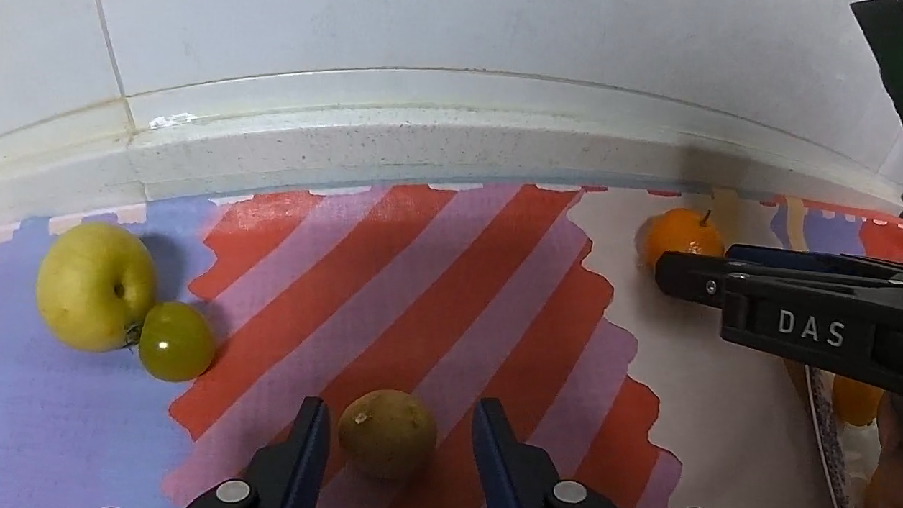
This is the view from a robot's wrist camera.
the small brownish-yellow fruit seen at (388,434) physical width: 0.028 metres
greater camera distance (the white raised ledge, the small green fruit seen at (176,341)): the white raised ledge
estimated 3D distance, the yellow apple seen at (95,285) to the patterned mat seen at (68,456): 0.066 metres
